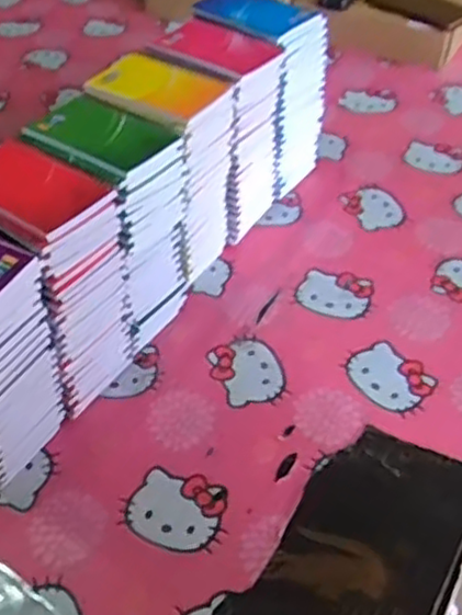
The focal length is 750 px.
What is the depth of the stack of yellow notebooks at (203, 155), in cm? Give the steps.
Endpoints: (116, 59), (221, 253)
Real size ≈ 23.9 cm
Apparent size = √((221 − 116)² + (253 − 59)²) = 221 px
Distance = focal length × real size ÷ apparent size = 750 × 23.9 ÷ 221 = 81.1 cm
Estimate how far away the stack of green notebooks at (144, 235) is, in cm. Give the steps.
Endpoints: (56, 106), (170, 322)
Real size ≈ 25.0 cm
Apparent size = √((170 − 56)² + (322 − 106)²) = 244 px
Distance = focal length × real size ÷ apparent size = 750 × 25.0 ÷ 244 = 76.8 cm
